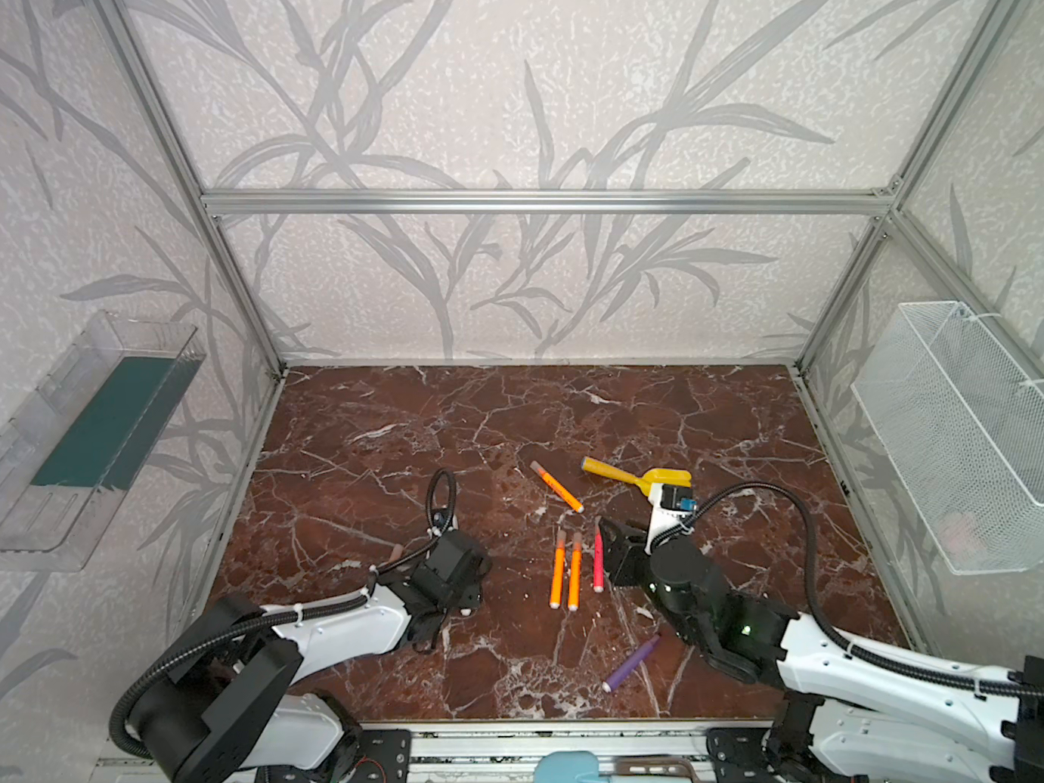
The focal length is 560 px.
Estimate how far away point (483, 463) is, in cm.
107.5
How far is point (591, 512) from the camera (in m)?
1.00
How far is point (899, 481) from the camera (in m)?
0.81
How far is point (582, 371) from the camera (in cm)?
122.8
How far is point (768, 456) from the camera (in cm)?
108.5
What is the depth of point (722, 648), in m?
0.59
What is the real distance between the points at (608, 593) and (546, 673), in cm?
16.1
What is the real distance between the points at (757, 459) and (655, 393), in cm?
24.3
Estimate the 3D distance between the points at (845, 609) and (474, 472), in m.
0.66
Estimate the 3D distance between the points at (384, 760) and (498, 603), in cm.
26.5
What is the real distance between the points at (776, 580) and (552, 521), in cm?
38.9
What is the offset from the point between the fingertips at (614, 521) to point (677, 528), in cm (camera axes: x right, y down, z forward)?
5.5, -1.6, -12.8
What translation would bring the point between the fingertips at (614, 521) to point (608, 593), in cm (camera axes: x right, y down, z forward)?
0.9, 13.8, 10.3
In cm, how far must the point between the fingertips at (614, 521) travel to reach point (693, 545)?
20.3
